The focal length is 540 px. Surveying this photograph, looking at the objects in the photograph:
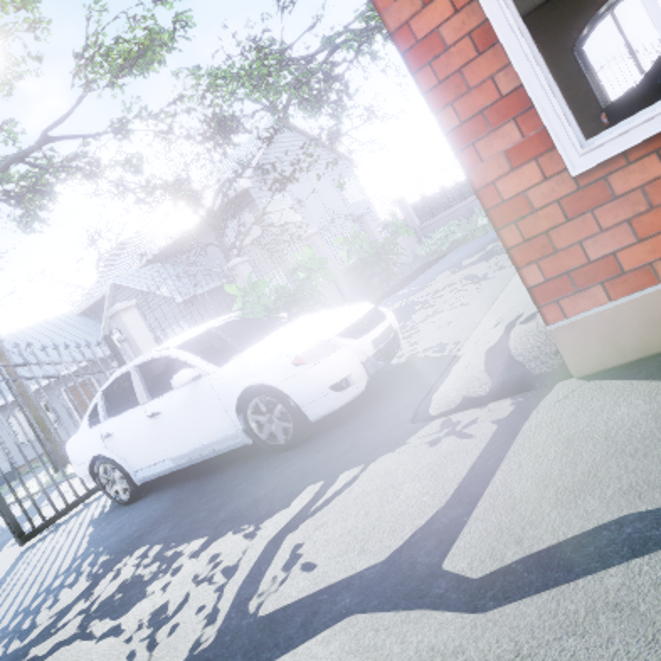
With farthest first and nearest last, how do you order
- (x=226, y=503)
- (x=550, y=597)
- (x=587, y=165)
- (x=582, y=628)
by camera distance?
1. (x=226, y=503)
2. (x=587, y=165)
3. (x=550, y=597)
4. (x=582, y=628)

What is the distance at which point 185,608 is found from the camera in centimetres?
314

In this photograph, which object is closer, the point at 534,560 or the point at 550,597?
the point at 550,597

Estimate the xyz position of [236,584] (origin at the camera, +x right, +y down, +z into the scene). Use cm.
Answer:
(-50, 136, 306)

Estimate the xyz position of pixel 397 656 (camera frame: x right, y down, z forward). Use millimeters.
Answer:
(229, 1073, 1873)

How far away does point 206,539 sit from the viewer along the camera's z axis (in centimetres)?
403

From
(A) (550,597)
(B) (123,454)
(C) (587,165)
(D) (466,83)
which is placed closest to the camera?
(A) (550,597)

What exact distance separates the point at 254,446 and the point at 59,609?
219 cm

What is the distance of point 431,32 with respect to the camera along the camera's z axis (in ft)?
9.10

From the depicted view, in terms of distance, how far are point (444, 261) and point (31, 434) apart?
20.6 meters

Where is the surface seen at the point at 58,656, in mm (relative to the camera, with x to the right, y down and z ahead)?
(-1627, 1945, 3508)

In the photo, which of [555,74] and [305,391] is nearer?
[305,391]

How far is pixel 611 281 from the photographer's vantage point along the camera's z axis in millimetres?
2798

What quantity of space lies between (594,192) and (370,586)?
7.11 ft

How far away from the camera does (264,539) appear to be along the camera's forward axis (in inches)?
135

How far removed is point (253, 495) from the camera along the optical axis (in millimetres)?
4379

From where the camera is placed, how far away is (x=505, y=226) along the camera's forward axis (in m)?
2.96

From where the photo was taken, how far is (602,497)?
201 centimetres

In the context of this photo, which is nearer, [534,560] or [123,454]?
[534,560]

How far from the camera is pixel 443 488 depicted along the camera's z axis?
2.76 m

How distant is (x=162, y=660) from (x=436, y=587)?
58.8 inches

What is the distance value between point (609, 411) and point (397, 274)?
49.9 ft

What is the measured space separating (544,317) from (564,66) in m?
6.19
